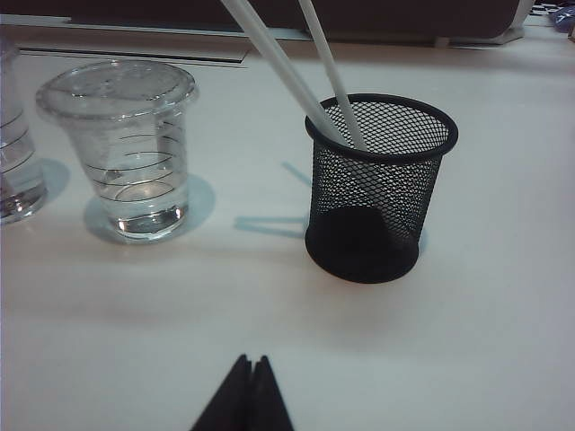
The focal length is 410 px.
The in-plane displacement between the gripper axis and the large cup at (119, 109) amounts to 3.8 inches left and 0.3 inches up.
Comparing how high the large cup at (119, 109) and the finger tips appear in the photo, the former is higher.
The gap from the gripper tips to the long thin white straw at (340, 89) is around 7.9 inches.
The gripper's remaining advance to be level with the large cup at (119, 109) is 6.7 inches.
